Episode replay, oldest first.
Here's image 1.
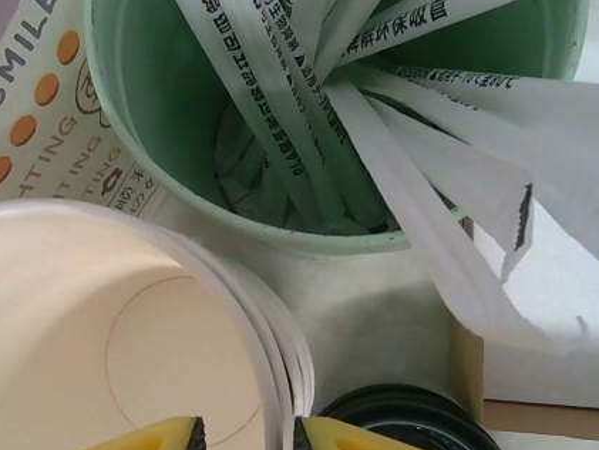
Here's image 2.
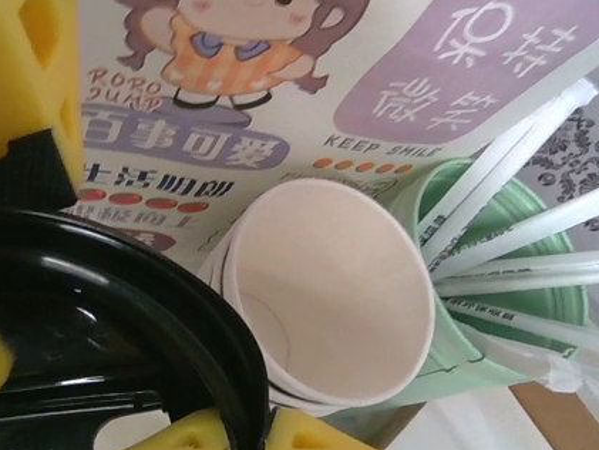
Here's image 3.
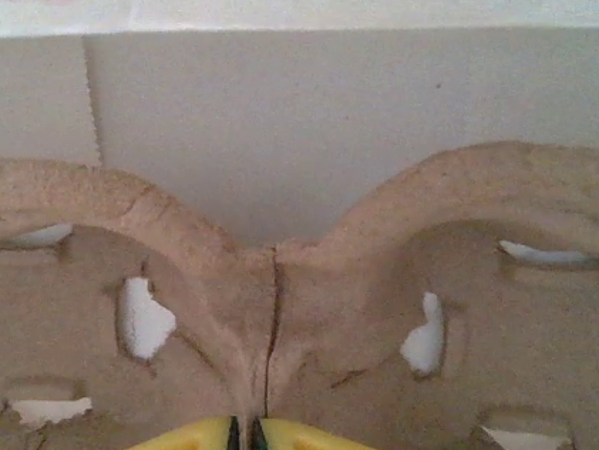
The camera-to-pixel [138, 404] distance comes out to 13.3 centimeters.
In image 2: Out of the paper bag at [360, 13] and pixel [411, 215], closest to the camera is the paper bag at [360, 13].
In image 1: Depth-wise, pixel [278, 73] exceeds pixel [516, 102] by 5.8 centimeters.
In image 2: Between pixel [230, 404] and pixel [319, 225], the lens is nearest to pixel [230, 404].
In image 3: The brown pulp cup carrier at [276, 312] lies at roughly 10.3 centimeters from the camera.
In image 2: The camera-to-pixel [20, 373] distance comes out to 9.7 centimeters.
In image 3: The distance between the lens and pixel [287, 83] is 11.6 centimeters.
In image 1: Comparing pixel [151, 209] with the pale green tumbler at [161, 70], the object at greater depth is pixel [151, 209].
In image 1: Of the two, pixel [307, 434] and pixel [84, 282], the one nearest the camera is pixel [307, 434].
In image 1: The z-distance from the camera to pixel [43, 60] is 12.3 centimeters.
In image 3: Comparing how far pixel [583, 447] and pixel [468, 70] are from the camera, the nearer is pixel [468, 70].
